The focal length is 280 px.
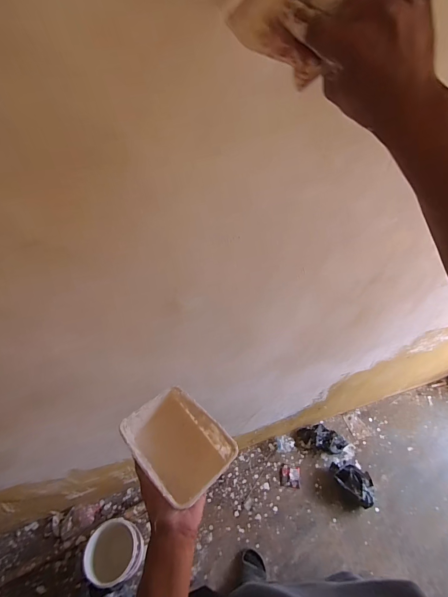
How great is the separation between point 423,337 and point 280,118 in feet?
3.480

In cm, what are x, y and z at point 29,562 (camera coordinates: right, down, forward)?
(-72.4, 98.6, 105.3)

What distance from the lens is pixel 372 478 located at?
133.2cm

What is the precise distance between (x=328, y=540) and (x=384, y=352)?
32.47 inches

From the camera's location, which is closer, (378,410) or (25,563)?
(25,563)

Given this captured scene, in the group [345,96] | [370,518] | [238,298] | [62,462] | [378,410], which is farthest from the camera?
[378,410]

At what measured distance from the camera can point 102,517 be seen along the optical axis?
46.63 inches

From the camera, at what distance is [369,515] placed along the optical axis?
1.229 meters

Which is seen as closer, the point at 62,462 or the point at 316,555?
the point at 62,462

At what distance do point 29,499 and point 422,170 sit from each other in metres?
1.449

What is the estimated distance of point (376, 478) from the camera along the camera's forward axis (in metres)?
1.329

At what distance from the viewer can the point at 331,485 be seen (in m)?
1.289

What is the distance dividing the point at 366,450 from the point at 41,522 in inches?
58.00

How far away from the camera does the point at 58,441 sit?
0.724m

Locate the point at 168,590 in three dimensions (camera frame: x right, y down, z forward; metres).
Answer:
(-0.071, 0.373, 0.360)

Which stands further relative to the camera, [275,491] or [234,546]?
[275,491]

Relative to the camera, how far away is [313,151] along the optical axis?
0.410m

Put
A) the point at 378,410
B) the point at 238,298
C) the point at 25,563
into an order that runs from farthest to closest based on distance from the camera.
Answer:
1. the point at 378,410
2. the point at 25,563
3. the point at 238,298

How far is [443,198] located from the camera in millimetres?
260

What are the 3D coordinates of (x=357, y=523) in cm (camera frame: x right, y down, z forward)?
(56.8, 96.0, 120.5)

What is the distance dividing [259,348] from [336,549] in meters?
1.035

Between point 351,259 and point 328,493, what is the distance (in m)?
1.185

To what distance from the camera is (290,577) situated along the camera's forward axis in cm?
108.7
